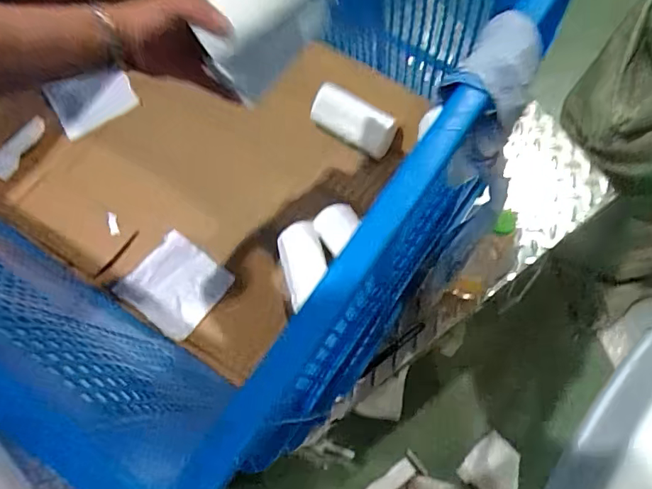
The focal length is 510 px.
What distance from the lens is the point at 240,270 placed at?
77.3 cm

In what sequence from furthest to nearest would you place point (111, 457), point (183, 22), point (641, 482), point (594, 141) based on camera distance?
point (594, 141) → point (111, 457) → point (183, 22) → point (641, 482)

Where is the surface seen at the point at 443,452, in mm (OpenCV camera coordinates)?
(267, 473, 1117)

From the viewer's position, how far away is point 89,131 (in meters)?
0.903

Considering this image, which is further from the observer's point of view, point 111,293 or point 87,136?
point 87,136

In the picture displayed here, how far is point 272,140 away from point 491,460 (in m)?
0.833

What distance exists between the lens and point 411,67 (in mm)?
736

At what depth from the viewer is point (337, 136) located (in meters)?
0.803

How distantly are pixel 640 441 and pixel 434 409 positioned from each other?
808 mm

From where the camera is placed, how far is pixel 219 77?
540 mm

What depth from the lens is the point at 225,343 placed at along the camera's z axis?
0.755 metres

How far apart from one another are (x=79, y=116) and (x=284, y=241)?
406mm

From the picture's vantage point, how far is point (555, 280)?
111.3 cm

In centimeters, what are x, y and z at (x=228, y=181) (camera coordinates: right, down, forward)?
(-16.6, -10.8, 91.3)

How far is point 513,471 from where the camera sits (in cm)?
108.4

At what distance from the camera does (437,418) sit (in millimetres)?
1136

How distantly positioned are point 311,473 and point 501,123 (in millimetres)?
1022

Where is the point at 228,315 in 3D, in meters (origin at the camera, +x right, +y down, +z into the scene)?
(-0.141, 0.105, 0.760)

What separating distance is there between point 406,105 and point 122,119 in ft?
1.535

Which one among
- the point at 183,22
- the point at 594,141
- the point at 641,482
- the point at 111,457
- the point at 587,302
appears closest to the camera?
the point at 641,482

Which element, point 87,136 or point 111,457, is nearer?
point 111,457

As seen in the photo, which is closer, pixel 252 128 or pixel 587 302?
pixel 252 128

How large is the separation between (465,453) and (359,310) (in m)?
0.825
